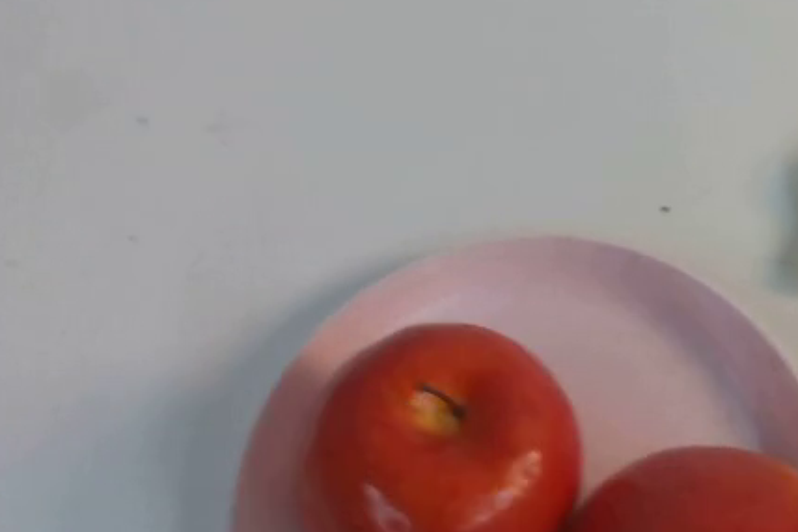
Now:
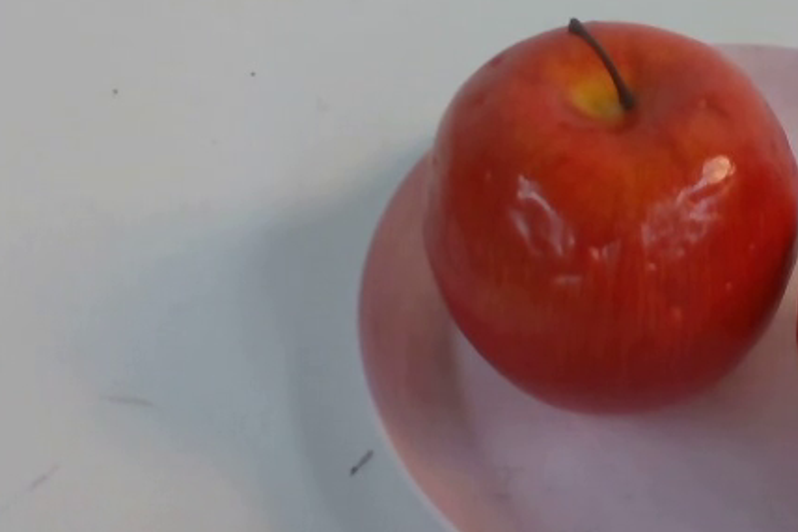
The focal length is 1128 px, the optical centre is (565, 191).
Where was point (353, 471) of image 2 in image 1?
out of view
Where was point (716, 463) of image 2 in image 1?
out of view
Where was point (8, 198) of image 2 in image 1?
out of view
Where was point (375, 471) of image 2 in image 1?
out of view
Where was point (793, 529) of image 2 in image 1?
out of view
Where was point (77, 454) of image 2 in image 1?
out of view
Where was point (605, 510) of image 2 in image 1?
out of view
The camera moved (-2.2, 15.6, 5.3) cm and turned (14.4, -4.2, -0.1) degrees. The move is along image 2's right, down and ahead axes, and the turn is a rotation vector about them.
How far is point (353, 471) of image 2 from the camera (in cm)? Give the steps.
Match in image 1: out of view, so can't triangulate
Estimated depth ~ 24.0 cm
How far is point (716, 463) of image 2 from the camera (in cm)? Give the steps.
Match in image 1: out of view, so can't triangulate
Estimated depth ~ 24.1 cm
